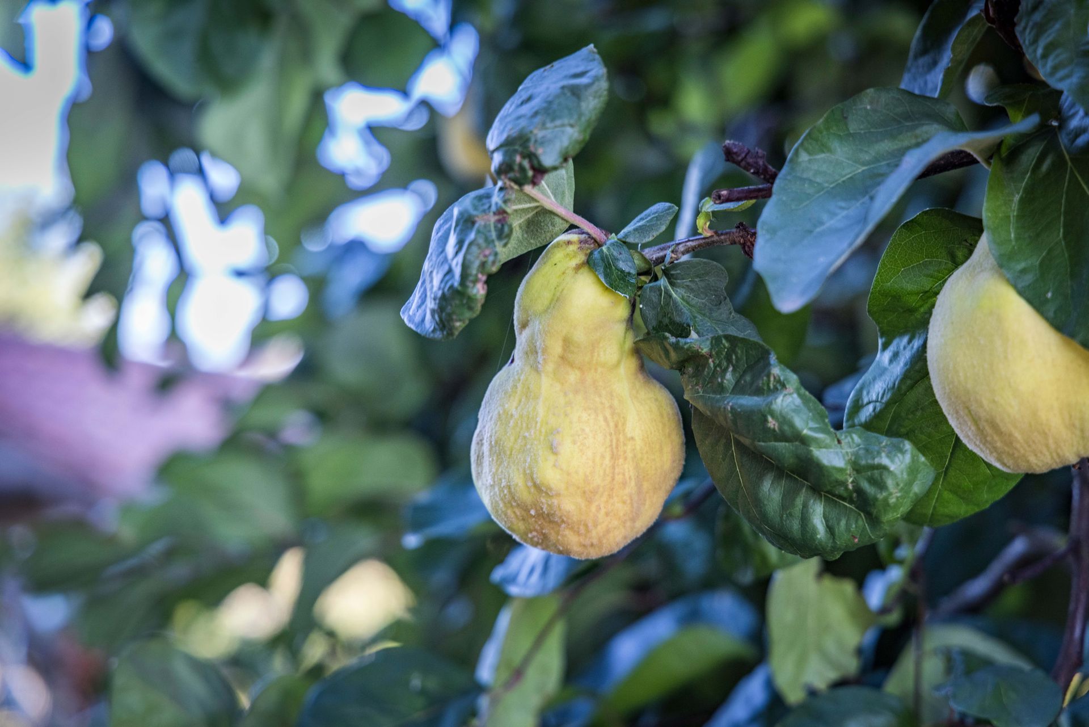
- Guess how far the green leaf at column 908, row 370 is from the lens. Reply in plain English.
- Roughly 16.3 inches.
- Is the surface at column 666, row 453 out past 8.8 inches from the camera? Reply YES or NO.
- YES.
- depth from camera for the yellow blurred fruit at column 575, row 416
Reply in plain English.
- The camera is 15.3 inches from the yellow blurred fruit at column 575, row 416.
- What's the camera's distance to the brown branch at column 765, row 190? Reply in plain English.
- Somewhere near 15.6 inches.
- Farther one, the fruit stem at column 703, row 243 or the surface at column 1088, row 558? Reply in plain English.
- The surface at column 1088, row 558 is further.
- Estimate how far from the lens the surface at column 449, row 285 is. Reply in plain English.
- Somewhere near 14.5 inches.
